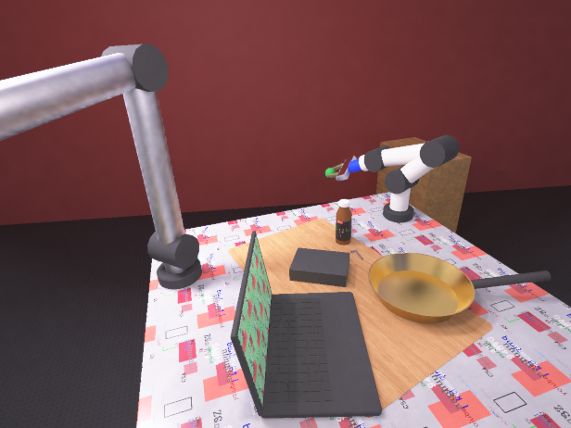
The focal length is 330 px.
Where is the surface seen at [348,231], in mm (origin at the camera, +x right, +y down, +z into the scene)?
(196, 54, 1016)

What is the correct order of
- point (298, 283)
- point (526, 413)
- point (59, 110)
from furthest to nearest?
point (298, 283) → point (526, 413) → point (59, 110)

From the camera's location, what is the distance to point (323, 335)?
702mm

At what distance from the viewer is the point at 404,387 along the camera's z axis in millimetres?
602

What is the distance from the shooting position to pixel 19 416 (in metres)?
1.561

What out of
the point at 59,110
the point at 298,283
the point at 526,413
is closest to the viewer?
the point at 59,110

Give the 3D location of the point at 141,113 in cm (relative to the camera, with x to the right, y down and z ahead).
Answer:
(-30.7, -21.4, 70.7)

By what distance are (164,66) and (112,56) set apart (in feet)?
0.345

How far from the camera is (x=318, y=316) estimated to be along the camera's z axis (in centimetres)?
75.3

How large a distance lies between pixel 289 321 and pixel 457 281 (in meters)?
0.431

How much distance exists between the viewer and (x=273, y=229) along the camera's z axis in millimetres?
1150

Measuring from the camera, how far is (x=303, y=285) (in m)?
0.871

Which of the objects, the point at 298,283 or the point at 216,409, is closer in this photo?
the point at 216,409

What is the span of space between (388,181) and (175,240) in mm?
709

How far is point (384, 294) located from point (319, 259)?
0.190m

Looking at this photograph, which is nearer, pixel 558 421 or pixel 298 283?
pixel 558 421

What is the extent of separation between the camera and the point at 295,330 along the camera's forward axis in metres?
0.720

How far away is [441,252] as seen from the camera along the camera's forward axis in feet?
3.200

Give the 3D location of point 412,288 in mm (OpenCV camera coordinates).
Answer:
(320, 189, 833)

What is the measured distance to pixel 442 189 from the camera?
2.457 metres

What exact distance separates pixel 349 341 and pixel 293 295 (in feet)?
0.610

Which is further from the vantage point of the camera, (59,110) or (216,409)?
(216,409)

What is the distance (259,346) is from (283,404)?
0.336 feet
